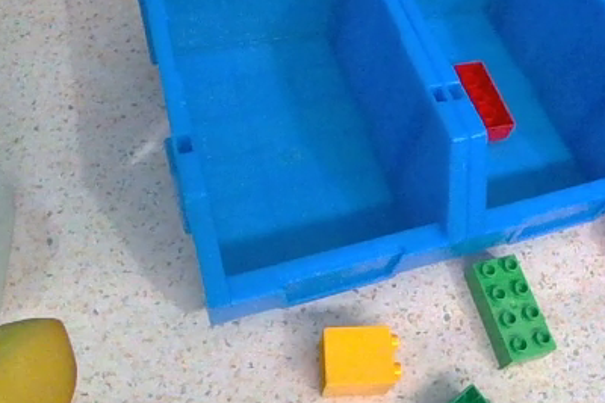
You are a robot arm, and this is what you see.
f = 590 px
**Question:** To drag the yellow lego located at (360, 365) away from the green brick located at (519, 334), should I pull it rightward in the picture?
**Answer:** no

**Question:** Is a rightward sweep from the image centre the one that risks meeting the green brick located at (519, 334)?
**Answer:** yes

